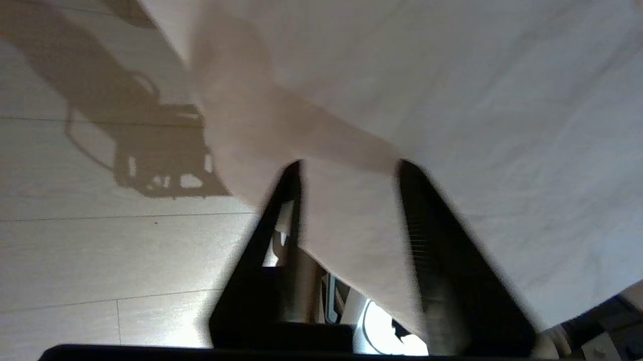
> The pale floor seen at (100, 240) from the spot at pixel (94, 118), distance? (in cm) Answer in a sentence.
A straight line from the pale floor seen at (100, 240) to the spot at pixel (94, 118) would be 25.9 centimeters long.
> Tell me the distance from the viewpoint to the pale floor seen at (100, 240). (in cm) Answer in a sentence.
The z-distance from the camera to the pale floor seen at (100, 240) is 69.3 centimeters.
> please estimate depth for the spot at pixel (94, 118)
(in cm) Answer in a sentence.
The z-distance from the camera to the spot at pixel (94, 118) is 63.0 centimeters.
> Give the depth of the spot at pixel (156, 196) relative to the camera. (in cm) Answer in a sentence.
The depth at the spot at pixel (156, 196) is 70.4 centimeters.
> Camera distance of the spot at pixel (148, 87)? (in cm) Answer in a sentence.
The depth at the spot at pixel (148, 87) is 64.4 centimeters.
